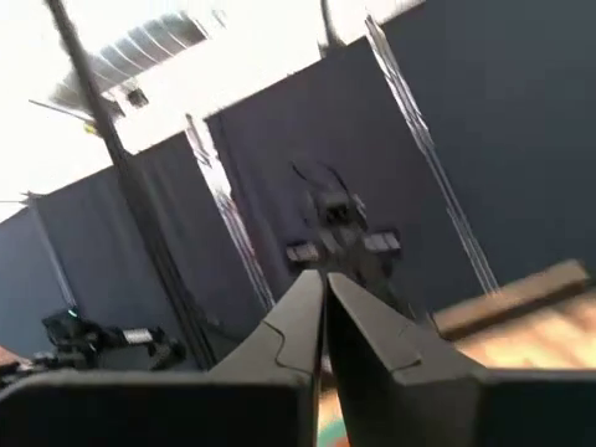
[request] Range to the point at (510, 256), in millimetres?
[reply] Roughly 838mm.
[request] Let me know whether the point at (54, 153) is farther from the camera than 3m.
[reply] No.
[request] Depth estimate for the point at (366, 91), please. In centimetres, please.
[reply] Roughly 88.5cm.
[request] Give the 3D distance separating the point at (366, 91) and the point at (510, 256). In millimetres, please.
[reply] Roughly 461mm.
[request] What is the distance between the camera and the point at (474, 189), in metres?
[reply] Roughly 0.852m.
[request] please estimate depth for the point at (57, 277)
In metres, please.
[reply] Roughly 1.035m.
